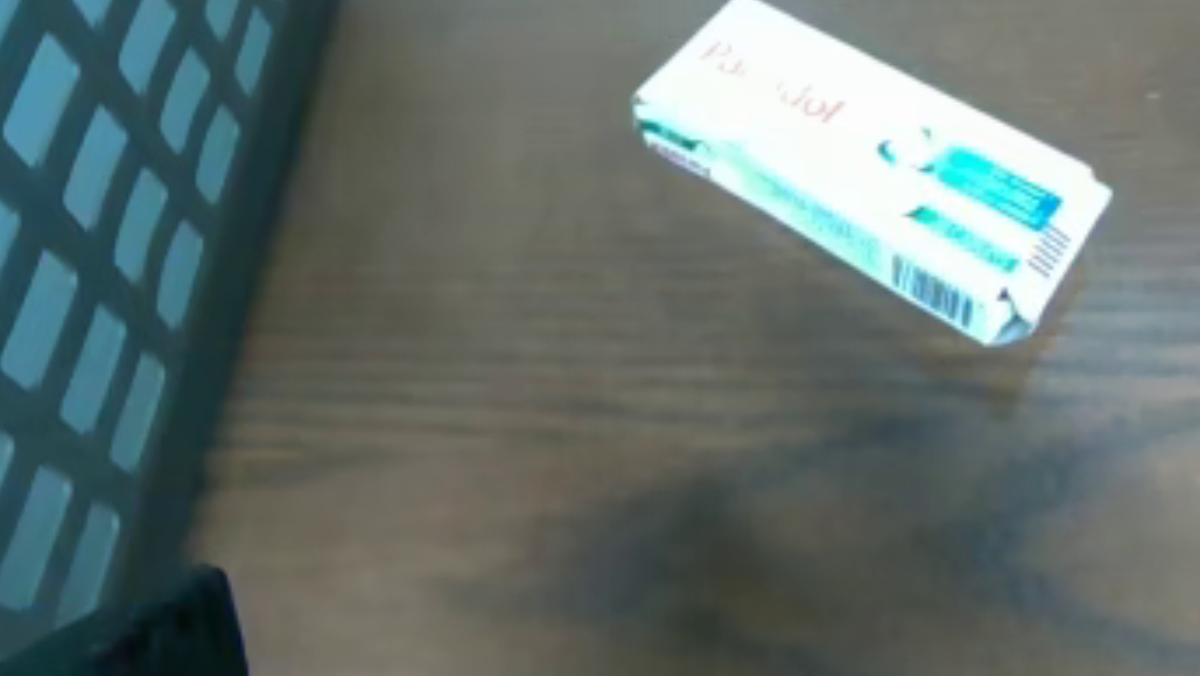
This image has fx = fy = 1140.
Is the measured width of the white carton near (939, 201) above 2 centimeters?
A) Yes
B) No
A
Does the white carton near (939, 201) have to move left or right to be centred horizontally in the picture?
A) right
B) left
B
